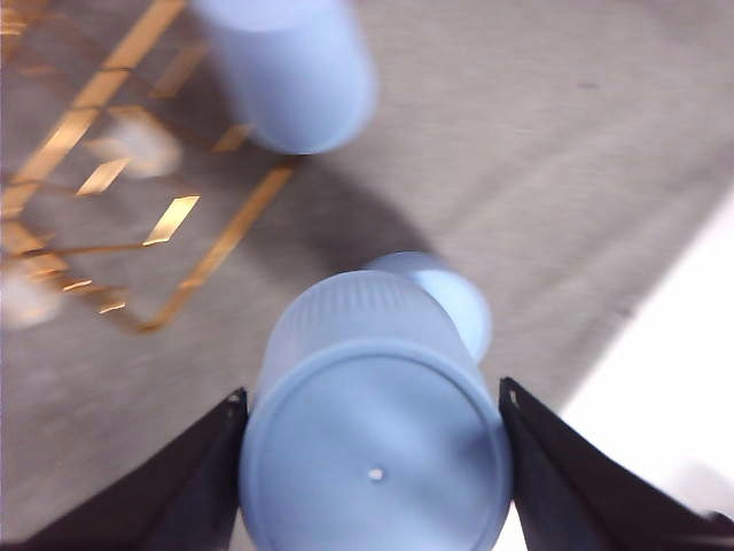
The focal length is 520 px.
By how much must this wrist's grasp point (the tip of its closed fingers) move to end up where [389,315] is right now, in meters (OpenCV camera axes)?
(0.002, -0.021, -0.008)

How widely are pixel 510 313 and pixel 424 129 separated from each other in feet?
0.468

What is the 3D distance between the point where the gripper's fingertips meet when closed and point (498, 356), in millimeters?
257

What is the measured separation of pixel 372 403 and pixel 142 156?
31.9 cm

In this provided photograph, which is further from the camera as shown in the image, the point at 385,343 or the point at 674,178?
the point at 674,178

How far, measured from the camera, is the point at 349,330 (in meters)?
0.106

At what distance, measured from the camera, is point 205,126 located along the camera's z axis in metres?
0.358

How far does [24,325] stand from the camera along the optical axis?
0.355 meters

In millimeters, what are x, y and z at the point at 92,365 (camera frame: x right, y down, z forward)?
(-193, 61, 357)

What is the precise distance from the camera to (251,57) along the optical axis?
22.5 cm

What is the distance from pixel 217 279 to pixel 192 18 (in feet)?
0.586

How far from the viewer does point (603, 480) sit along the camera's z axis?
0.264ft

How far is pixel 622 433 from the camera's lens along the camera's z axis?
1.204 ft

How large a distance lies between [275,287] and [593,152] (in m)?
0.242

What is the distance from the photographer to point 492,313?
364 mm

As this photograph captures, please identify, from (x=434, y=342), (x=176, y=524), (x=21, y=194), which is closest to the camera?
(x=176, y=524)

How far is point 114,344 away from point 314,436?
0.307 metres

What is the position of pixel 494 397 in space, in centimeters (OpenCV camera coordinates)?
(8.2, 8.4, 36.1)

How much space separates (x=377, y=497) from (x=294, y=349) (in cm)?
3.4

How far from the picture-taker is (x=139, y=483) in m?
0.082

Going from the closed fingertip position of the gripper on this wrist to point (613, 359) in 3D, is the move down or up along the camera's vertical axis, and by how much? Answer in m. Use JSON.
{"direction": "down", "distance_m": 0.029}

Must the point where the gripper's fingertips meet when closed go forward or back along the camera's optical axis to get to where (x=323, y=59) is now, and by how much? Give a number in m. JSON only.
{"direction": "forward", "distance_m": 0.126}

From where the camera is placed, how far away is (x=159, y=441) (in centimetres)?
35.9

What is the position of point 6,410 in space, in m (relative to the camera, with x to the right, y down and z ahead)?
(-0.252, 0.092, 0.356)

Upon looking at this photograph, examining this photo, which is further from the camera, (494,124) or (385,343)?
(494,124)

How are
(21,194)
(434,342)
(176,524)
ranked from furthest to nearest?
(21,194), (434,342), (176,524)
